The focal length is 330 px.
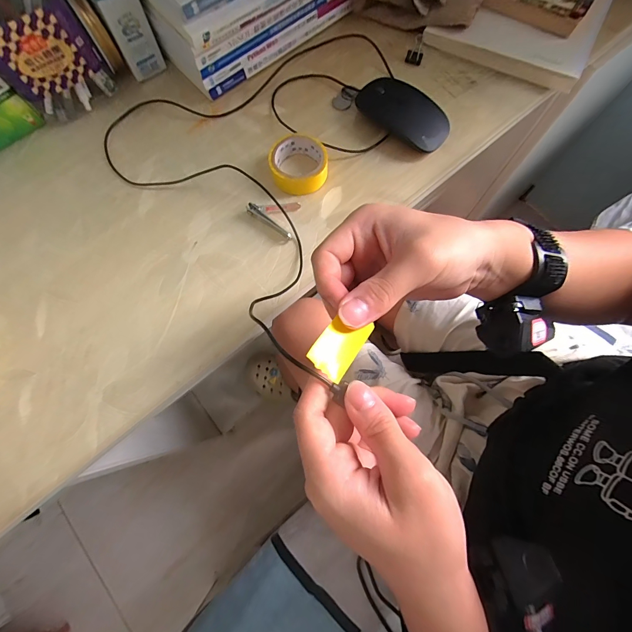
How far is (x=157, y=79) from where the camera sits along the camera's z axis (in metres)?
0.402

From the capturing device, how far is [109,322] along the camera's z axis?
1.068 feet

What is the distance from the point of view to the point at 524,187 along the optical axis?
1.181m

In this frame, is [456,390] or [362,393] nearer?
[362,393]

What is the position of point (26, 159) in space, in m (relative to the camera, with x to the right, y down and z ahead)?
(-0.334, -0.180, 0.378)

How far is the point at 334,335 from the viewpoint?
0.588 ft

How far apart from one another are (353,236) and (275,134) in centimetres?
23.7

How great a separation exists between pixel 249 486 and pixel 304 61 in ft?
3.581

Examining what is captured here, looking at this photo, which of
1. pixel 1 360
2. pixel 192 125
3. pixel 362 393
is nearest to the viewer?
pixel 362 393

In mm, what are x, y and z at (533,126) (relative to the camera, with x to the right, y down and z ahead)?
(368, -320, 554)

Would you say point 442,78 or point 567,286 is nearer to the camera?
point 567,286

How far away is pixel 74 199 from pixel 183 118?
0.501ft

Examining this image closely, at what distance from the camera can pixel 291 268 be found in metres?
0.336

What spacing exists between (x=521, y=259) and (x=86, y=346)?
0.385 meters

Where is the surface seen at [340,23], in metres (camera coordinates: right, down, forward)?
(0.032, -0.370, 0.416)

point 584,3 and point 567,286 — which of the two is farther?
point 584,3

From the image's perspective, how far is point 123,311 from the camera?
32.8 cm

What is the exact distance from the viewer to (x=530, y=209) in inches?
51.22

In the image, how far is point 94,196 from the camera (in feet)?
1.185

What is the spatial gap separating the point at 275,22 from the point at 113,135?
22.5 centimetres

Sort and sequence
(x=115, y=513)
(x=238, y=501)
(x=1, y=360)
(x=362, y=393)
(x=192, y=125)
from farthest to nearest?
(x=238, y=501), (x=115, y=513), (x=192, y=125), (x=1, y=360), (x=362, y=393)

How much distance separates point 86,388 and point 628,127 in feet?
4.923

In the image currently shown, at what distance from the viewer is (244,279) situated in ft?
1.097
